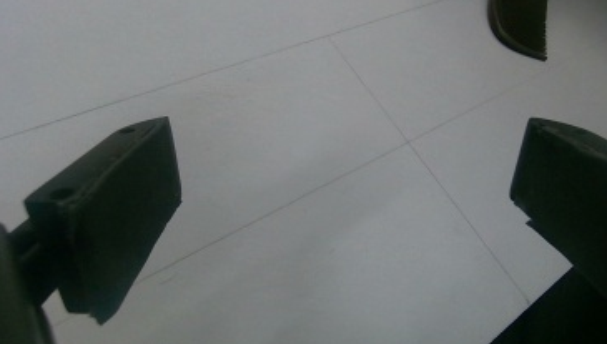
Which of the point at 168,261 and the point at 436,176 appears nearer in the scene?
the point at 168,261

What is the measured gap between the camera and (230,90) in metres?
0.210

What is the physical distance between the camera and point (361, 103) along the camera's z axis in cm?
22.1

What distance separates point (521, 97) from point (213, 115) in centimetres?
21.1

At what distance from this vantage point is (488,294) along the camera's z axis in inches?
7.09

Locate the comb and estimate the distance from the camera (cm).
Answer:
(521, 7), 28.3 cm

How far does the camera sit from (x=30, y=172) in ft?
0.560

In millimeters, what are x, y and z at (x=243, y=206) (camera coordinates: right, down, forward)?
(-29, 17, 180)

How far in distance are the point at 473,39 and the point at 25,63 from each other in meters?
0.287

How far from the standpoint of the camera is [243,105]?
0.678 feet

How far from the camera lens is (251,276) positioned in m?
0.166

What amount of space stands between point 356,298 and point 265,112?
0.365 ft

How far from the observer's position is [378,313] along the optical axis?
0.168 metres

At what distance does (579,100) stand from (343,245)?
0.720 ft

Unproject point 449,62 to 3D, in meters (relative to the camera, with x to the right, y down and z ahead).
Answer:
(0.105, -0.078, 0.251)

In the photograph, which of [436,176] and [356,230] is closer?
[356,230]

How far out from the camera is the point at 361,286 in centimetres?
17.2

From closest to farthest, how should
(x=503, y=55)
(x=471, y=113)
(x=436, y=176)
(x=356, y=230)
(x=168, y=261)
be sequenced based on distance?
(x=168, y=261) → (x=356, y=230) → (x=436, y=176) → (x=471, y=113) → (x=503, y=55)
